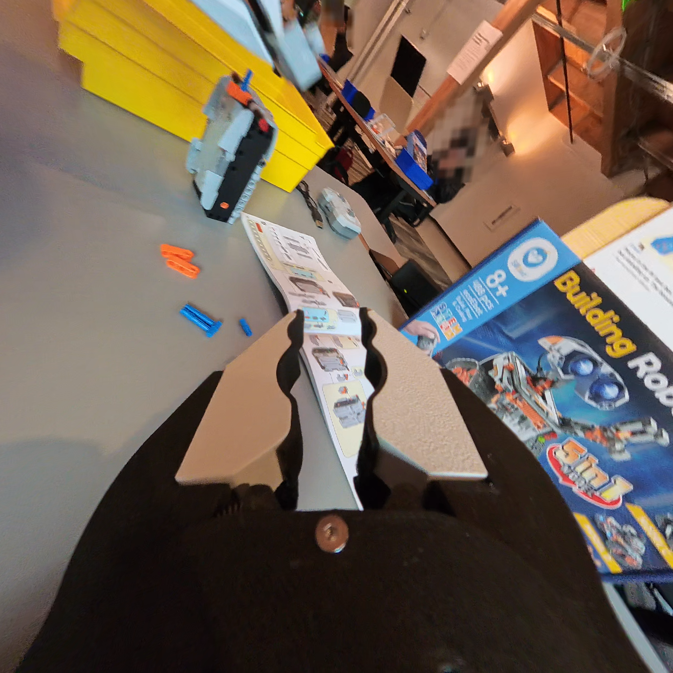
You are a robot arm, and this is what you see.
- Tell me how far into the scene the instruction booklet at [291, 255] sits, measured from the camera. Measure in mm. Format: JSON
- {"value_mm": 363}
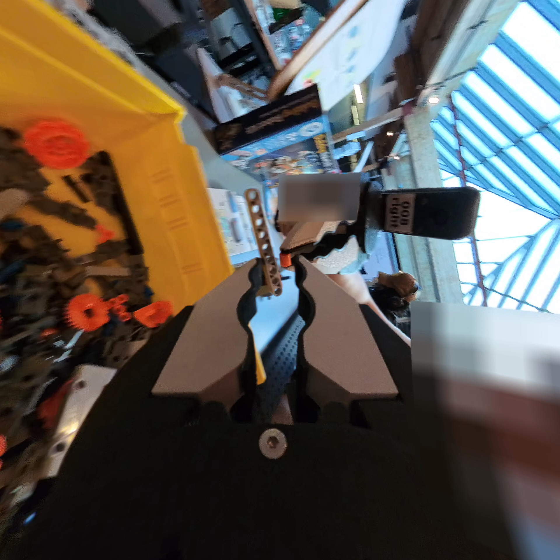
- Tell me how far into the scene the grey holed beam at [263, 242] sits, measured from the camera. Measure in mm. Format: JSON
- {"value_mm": 147}
